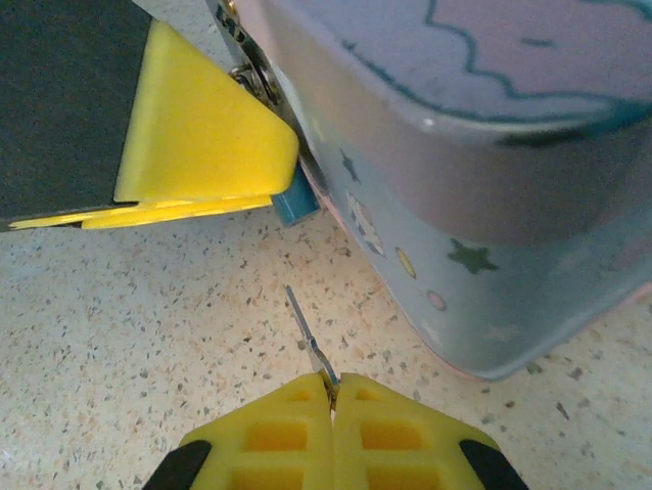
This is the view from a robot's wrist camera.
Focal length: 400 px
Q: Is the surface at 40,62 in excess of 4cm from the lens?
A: yes
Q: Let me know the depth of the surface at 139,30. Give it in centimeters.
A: ~7.1cm
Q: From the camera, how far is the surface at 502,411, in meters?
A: ~0.104m
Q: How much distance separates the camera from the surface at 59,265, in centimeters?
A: ~22.0cm
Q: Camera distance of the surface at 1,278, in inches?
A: ~9.4in
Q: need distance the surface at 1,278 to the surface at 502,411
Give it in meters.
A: ~0.278m
